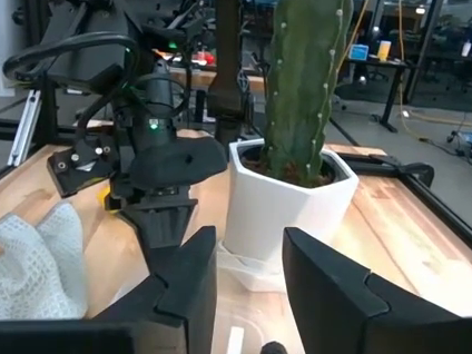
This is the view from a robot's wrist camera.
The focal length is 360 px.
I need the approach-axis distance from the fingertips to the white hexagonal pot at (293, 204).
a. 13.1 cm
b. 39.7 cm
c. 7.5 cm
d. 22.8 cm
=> d.
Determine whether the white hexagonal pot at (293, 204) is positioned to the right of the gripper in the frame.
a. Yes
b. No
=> a.
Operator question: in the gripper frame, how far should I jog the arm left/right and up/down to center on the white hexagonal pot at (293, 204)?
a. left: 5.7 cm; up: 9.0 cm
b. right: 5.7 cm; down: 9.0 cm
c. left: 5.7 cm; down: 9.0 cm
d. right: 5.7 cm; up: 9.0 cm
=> b.
